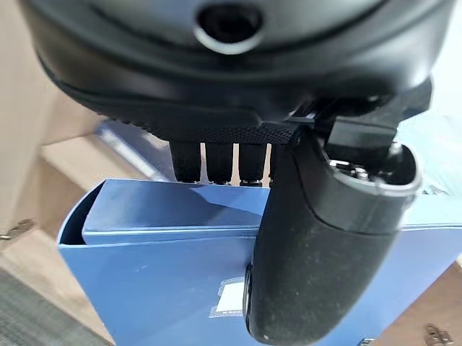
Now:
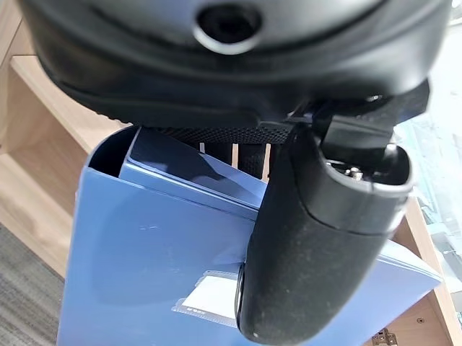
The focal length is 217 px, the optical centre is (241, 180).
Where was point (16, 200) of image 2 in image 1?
[51, 270]
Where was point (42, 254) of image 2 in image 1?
[82, 318]
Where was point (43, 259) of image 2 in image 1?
[84, 323]
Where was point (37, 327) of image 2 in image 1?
out of view
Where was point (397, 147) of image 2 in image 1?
on the gripper
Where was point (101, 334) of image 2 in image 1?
out of view
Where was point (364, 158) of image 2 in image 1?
on the gripper
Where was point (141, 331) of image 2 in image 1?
out of view
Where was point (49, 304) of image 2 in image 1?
out of view
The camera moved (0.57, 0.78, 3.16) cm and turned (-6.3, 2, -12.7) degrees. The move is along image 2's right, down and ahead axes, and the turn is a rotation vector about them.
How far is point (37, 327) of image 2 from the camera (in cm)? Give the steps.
Match in image 1: out of view, so can't triangulate
Estimated depth ≈ 48.5 cm
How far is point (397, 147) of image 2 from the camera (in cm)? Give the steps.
Match in image 1: it moves with the camera, so can't triangulate
Estimated depth ≈ 6.2 cm
